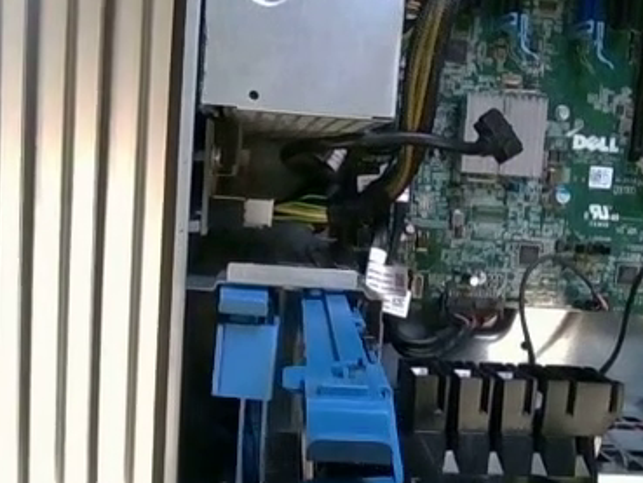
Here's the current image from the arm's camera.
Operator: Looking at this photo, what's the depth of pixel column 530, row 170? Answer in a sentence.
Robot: The distance between the lens and pixel column 530, row 170 is 373mm.
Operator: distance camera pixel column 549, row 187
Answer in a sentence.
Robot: The distance between the camera and pixel column 549, row 187 comes out to 386mm.
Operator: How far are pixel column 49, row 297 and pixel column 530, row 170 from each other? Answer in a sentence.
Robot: The distance of pixel column 49, row 297 from pixel column 530, row 170 is about 276mm.
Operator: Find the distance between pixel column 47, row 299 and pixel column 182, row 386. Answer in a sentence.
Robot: Taking depth into account, pixel column 47, row 299 and pixel column 182, row 386 are 194mm apart.
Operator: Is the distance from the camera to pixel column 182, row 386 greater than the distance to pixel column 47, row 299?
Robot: No
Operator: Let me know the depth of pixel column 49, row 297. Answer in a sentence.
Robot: The distance between the camera and pixel column 49, row 297 comes out to 384mm.
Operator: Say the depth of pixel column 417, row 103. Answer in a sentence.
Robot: In camera coordinates, pixel column 417, row 103 has a depth of 293mm.
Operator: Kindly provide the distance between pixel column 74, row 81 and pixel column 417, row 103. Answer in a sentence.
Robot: The vector from pixel column 74, row 81 to pixel column 417, row 103 has a length of 196mm.
